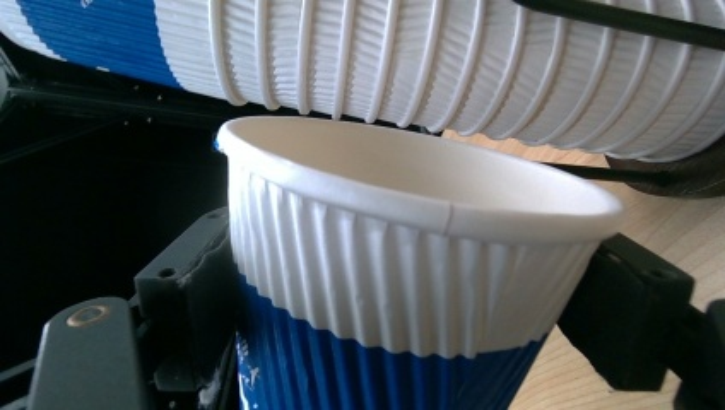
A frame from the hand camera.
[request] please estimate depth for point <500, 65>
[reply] Its depth is about 138 mm.
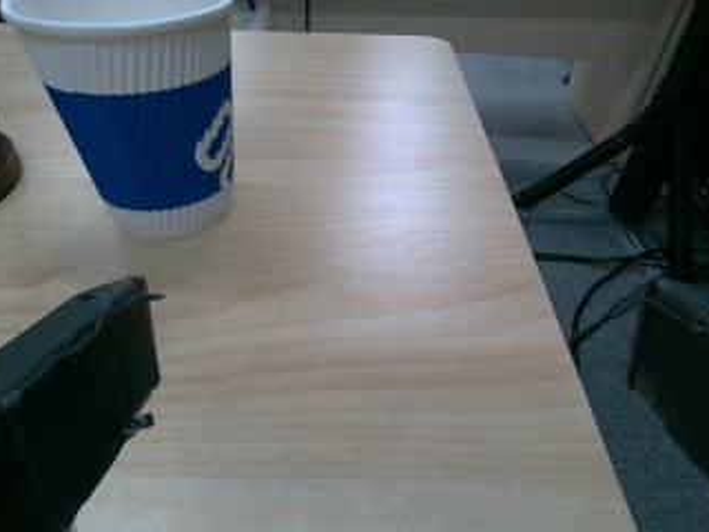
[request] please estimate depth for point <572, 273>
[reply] Its depth is about 1192 mm.
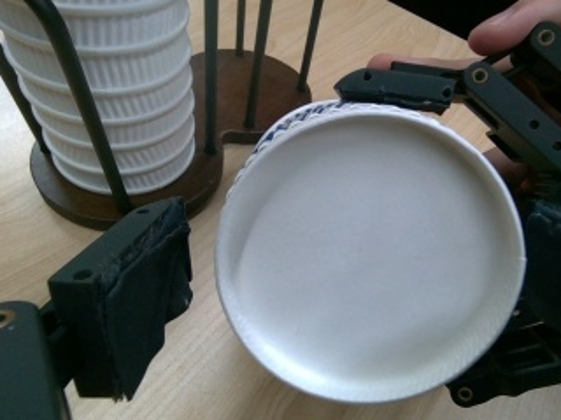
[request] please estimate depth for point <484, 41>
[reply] Its depth is about 125 mm.
